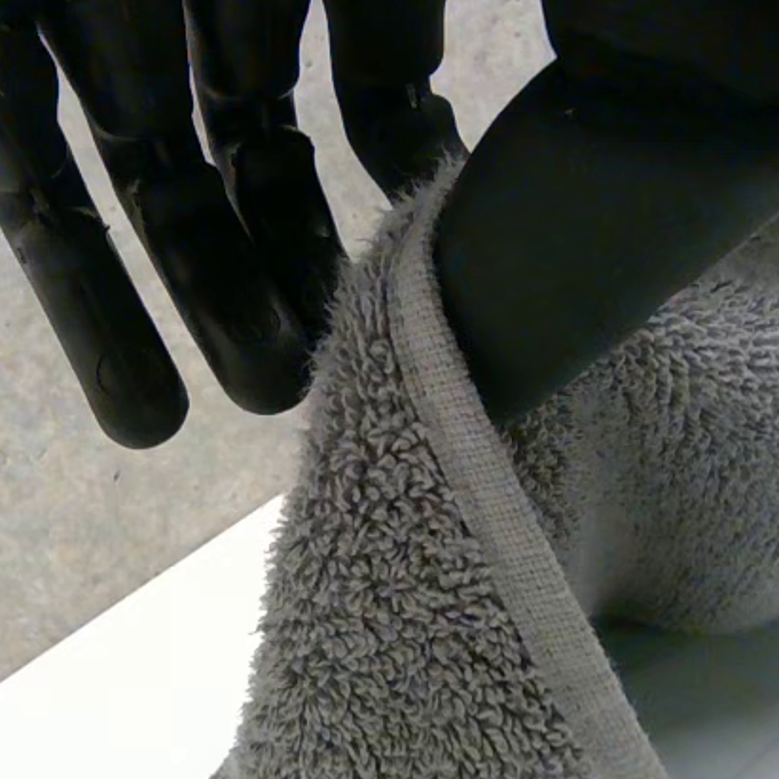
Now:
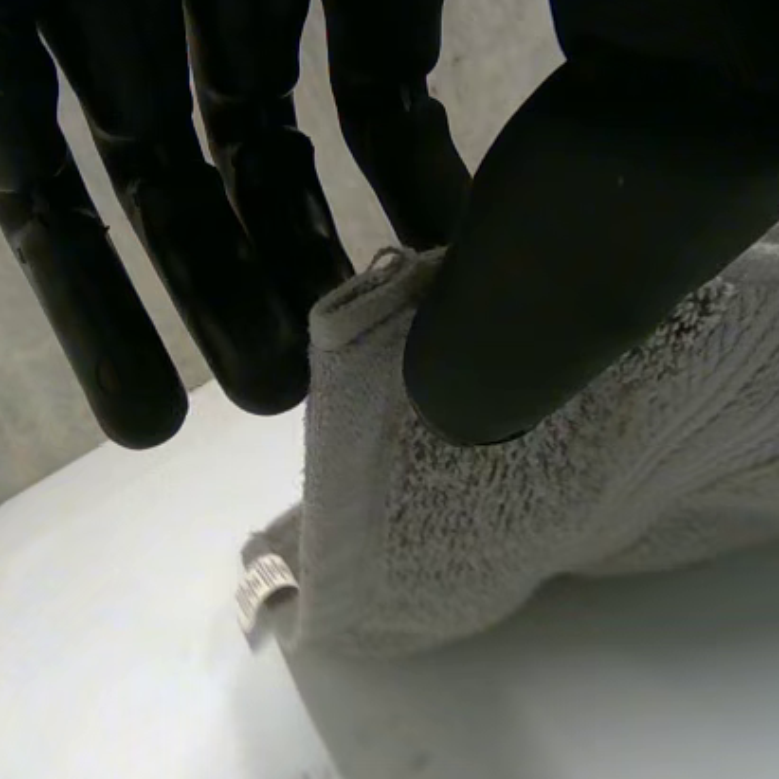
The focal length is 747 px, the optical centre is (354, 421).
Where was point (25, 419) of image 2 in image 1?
out of view
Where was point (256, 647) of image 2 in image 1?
out of view
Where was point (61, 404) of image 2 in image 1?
out of view
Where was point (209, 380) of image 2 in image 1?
[124, 595]
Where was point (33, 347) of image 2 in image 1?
out of view
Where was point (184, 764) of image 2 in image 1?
out of view
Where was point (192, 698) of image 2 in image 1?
out of view
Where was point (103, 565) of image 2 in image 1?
out of view
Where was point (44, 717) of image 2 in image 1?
out of view
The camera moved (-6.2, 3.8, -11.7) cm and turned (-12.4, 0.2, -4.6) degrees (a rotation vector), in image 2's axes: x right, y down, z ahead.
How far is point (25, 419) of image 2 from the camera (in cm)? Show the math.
In image 1: out of view, so can't triangulate
Estimated depth ≈ 77.5 cm
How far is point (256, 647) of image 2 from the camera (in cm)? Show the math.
In image 1: out of view, so can't triangulate
Estimated depth ≈ 40.1 cm
